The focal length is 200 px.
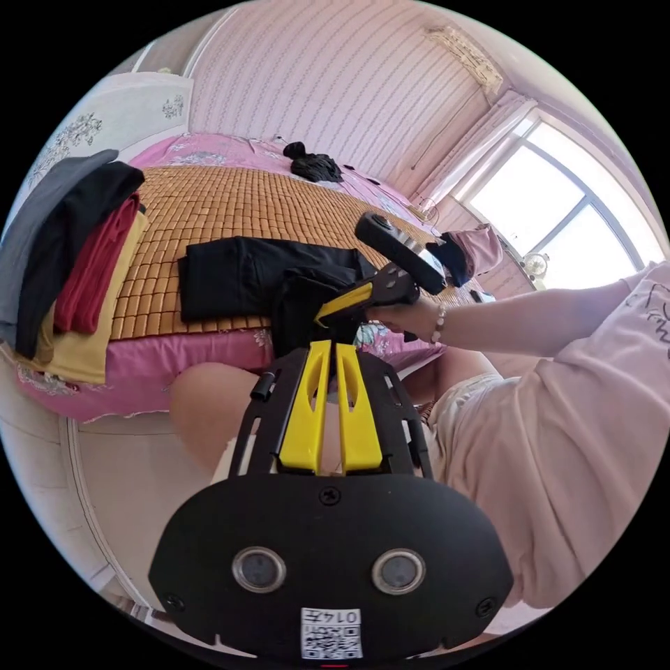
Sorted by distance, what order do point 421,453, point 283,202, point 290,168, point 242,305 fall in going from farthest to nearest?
point 290,168
point 283,202
point 242,305
point 421,453

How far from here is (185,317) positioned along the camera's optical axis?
24.3cm

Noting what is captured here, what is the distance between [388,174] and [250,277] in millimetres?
2345

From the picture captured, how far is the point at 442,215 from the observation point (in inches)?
71.79

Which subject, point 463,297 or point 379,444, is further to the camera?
point 463,297

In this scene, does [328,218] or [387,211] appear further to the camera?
[387,211]

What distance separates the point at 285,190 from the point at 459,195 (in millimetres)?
2207

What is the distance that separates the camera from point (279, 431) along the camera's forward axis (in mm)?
68

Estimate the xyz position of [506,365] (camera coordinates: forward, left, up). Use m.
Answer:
(1.459, -1.611, -0.225)

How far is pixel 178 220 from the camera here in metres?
0.319

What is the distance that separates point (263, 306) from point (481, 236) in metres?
1.044

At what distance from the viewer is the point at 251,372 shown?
304 millimetres

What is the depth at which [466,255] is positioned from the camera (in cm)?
75.0

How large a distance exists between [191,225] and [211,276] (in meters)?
0.206

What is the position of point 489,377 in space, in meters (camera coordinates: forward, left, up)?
(0.380, -0.360, -0.086)

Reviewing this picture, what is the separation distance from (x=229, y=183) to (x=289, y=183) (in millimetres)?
283

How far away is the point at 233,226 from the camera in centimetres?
38.5

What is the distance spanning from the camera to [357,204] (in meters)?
0.830

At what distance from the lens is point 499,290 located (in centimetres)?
145.0

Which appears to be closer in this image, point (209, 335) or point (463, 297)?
point (209, 335)

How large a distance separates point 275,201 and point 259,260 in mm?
348

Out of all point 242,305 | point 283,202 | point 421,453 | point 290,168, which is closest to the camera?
point 421,453

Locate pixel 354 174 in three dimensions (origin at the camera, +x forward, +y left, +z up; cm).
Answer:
(128.6, -14.1, 139.1)
